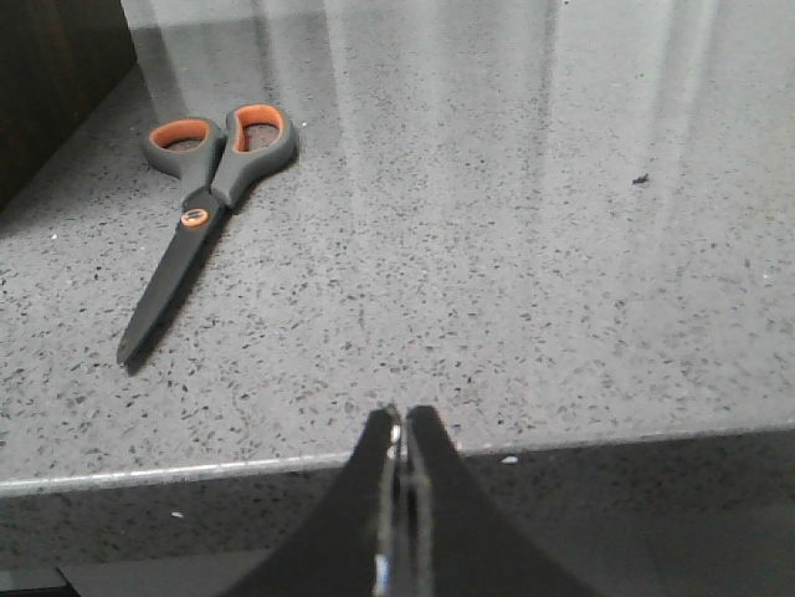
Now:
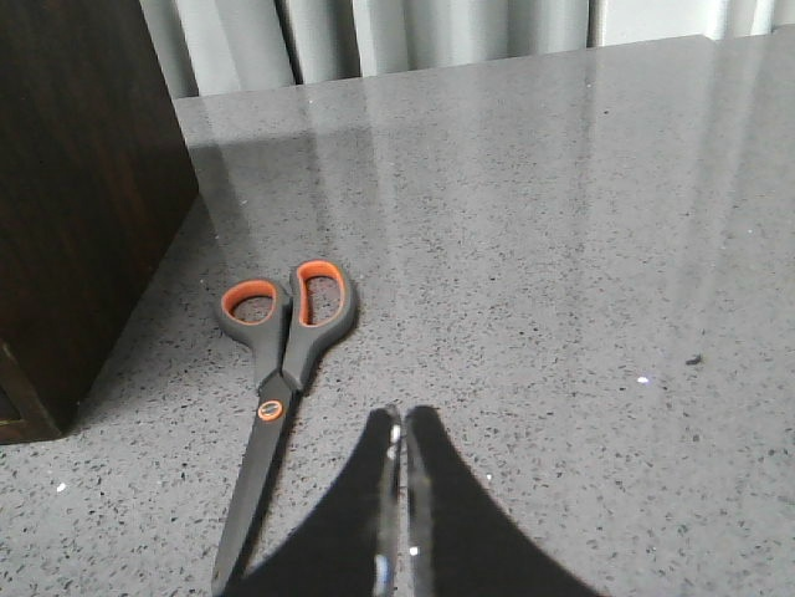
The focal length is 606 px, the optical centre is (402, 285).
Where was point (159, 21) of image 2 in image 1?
out of view
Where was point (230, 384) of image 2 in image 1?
[155, 206]
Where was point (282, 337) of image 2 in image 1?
[213, 163]
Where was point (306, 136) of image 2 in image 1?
[255, 20]
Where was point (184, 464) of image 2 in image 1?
[98, 267]
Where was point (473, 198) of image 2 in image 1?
[427, 65]
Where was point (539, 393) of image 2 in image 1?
[482, 208]
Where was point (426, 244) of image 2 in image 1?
[375, 99]
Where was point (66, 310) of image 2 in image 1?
out of view
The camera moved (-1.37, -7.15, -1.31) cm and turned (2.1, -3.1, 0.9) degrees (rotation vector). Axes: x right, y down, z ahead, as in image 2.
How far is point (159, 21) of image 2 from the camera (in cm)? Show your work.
Same point in image 1: out of view, so can't triangulate
Estimated depth ≈ 67.4 cm
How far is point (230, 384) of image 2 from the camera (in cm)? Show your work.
Same point in image 1: (155, 206)
Lens distortion: small
With the camera's turn undone = (155, 206) rotated by (-2.1, 3.1, -0.9) degrees = (192, 233)
Parallax in y = 233 - 384 = -151 px
Pixels from centre = 233 - 285 = -52 px
Depth = (focal length × move down - pixels from centre × move ahead) / parallax = (606 × (-7.15) - (-52) × (-1.31)) / (-151) = (-4332.9 - 68.12) / (-151) = -4401.02 / (-151) = 29.1 cm
